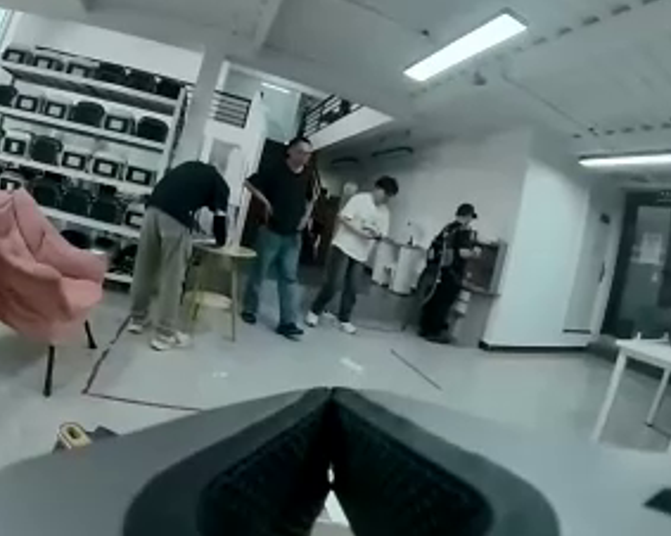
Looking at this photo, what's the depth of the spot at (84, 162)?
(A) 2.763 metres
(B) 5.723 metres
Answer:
A
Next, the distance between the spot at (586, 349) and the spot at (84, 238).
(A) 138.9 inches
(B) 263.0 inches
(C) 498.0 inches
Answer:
B
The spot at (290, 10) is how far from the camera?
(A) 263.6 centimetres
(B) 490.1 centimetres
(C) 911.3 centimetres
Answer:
A
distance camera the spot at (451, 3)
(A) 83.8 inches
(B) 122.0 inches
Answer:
A
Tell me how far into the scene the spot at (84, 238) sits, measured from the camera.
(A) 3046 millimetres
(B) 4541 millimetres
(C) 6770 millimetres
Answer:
A
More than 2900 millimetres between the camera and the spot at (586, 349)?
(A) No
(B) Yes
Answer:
B
